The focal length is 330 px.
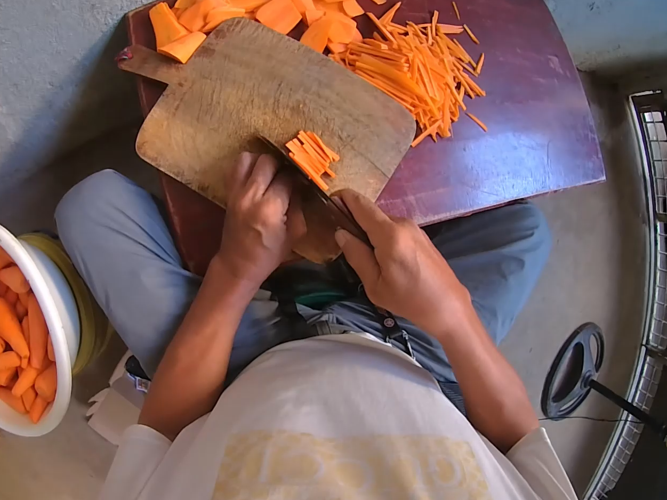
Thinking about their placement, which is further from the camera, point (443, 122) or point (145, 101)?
point (443, 122)

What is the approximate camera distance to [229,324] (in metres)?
0.339

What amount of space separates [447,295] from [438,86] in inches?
11.87

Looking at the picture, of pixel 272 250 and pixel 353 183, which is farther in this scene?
pixel 353 183

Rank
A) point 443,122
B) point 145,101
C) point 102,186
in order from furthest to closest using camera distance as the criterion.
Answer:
point 443,122, point 145,101, point 102,186

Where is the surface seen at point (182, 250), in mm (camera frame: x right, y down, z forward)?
(-189, -2, 383)

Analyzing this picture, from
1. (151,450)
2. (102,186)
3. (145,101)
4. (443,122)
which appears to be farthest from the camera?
(443,122)

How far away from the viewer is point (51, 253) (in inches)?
15.27

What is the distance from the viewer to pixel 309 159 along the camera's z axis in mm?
370

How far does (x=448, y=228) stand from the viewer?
1.707 ft

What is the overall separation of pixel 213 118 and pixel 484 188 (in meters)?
0.402

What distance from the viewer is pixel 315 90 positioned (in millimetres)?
370

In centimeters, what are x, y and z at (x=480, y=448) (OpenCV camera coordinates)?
(13.4, 16.3, 22.2)

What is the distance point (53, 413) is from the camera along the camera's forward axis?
31.0 cm

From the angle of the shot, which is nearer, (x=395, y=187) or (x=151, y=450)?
(x=151, y=450)

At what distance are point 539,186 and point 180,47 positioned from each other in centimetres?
59.4

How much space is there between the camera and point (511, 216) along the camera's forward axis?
1.511 ft

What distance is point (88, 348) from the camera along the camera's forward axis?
438 millimetres

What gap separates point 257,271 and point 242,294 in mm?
33

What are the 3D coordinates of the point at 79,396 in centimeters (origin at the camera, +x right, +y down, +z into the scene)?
(-82.4, 46.4, 74.8)

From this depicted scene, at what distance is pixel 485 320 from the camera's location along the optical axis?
444 mm

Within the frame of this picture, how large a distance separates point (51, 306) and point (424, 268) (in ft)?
1.404

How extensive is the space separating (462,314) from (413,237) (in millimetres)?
85
